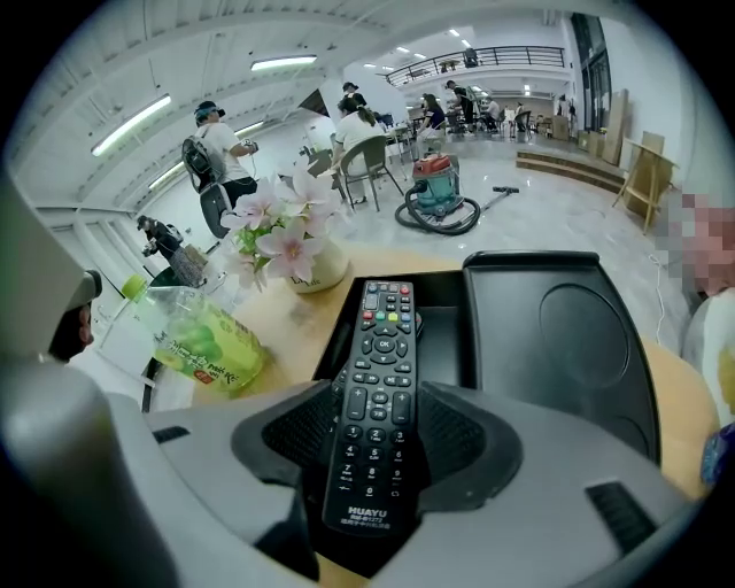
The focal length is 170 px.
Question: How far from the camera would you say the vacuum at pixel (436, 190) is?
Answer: It's 1079mm away.

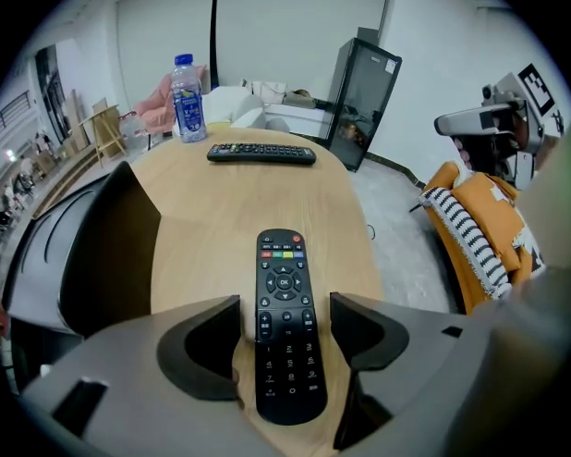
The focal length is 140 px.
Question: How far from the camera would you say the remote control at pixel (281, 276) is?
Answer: It's 115mm away.

